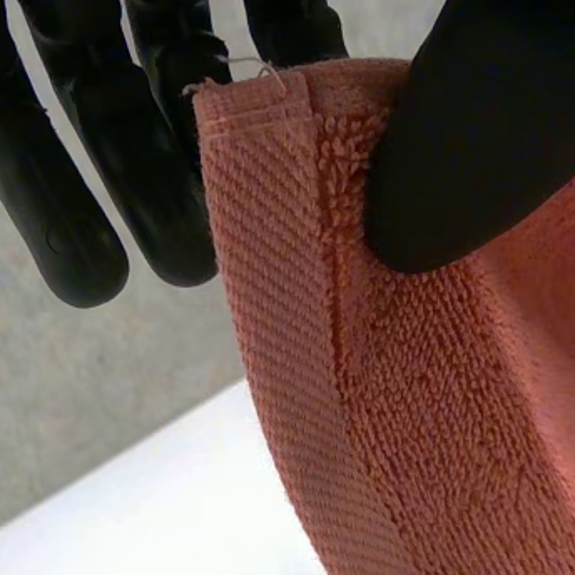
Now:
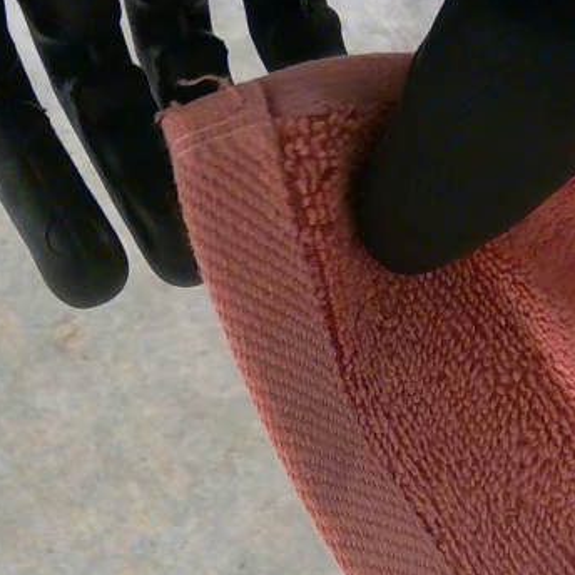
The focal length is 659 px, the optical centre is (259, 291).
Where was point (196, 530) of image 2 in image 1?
[51, 323]
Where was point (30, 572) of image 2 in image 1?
out of view
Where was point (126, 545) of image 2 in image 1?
out of view
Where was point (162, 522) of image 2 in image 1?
[14, 314]
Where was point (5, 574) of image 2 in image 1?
out of view
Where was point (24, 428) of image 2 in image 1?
out of view
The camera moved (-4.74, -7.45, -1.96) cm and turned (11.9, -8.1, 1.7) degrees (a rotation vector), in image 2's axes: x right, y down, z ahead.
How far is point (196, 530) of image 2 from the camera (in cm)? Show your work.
Same point in image 1: (51, 323)
Lens distortion: small
With the camera's turn undone = (51, 323) rotated by (-11.9, 8.1, -1.7) degrees = (148, 465)
Parallax in y = 465 - 530 = -65 px
Pixels from centre = 465 - 291 = 174 px
Depth = (focal length * move down - pixels from centre * move ahead) / parallax = (659 * (-7.45) - 174 * (-1.96)) / (-65) = (-4909.55 - (-341.04)) / (-65) = -4568.51 / (-65) = 70.3 cm
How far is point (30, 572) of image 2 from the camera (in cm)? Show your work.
Same point in image 1: out of view, so can't triangulate
Depth ~ 66.0 cm
